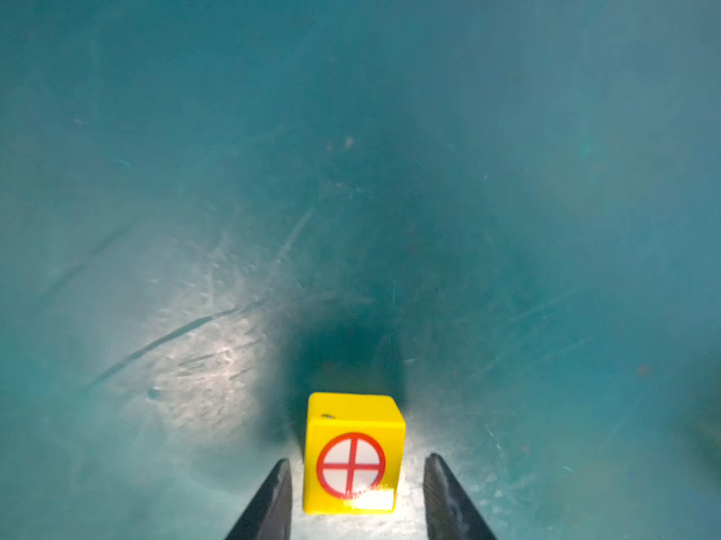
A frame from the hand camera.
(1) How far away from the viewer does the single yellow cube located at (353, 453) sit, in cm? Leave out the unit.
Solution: 8.4
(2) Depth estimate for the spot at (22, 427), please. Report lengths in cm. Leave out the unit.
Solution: 8.8
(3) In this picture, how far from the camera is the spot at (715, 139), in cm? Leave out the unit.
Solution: 11.4
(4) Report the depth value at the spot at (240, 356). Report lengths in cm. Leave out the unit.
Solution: 9.6
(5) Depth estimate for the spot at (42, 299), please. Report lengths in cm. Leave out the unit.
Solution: 8.7
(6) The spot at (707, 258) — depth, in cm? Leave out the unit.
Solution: 11.8
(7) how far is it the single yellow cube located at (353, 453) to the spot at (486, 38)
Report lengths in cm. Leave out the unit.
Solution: 12.4
